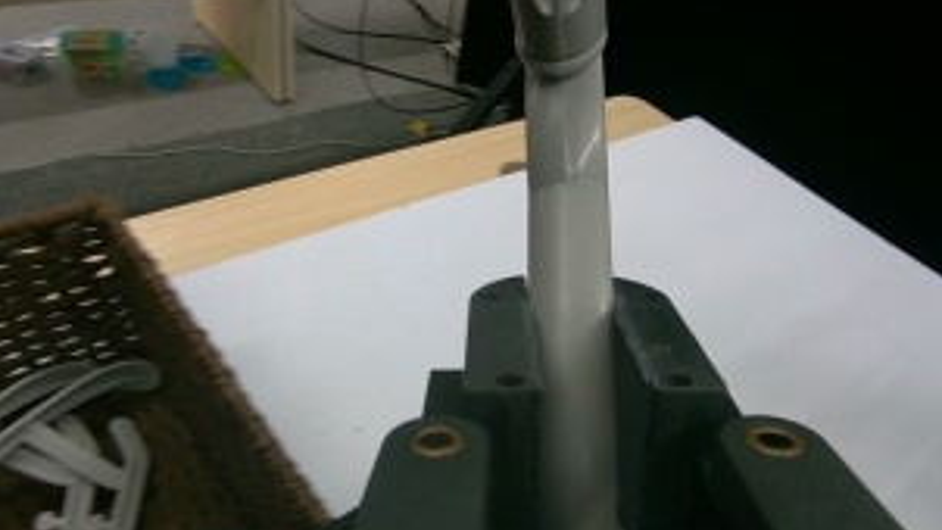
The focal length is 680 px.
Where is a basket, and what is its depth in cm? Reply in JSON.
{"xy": [207, 366], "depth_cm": 27.0}
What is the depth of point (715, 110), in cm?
128.1
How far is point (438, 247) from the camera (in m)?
0.53
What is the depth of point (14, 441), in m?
0.31
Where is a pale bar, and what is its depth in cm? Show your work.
Position in the image: (566, 148)
Edge pixels: (528, 288), (612, 284)
Size in pixels = √((612 - 528)² + (288 - 284)²) = 84 px
Real size ≈ 1.3 cm
Distance from the camera = focal length × real size / size in pixels = 680 × 1.3 / 84 = 10.5 cm
